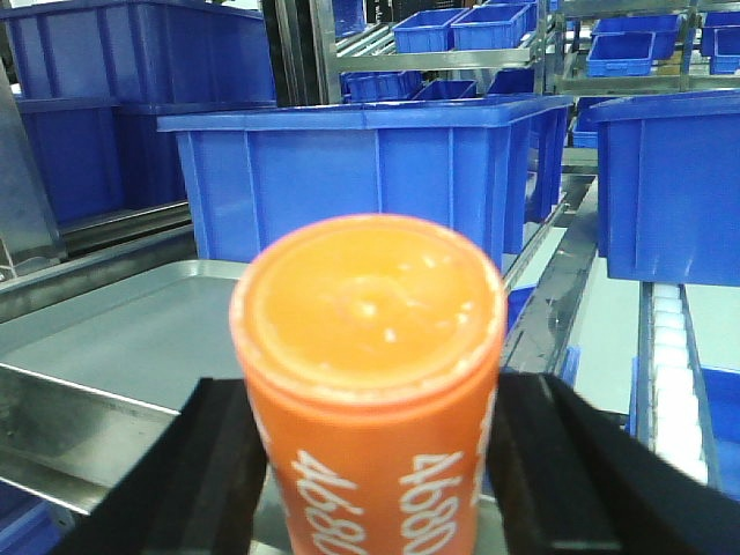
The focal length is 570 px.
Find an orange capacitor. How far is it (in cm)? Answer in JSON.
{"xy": [367, 311], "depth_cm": 9.1}
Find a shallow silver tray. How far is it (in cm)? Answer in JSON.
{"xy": [116, 334], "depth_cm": 47.7}
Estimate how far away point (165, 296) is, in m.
0.556
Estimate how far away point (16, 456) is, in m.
0.400
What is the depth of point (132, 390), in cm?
38.6
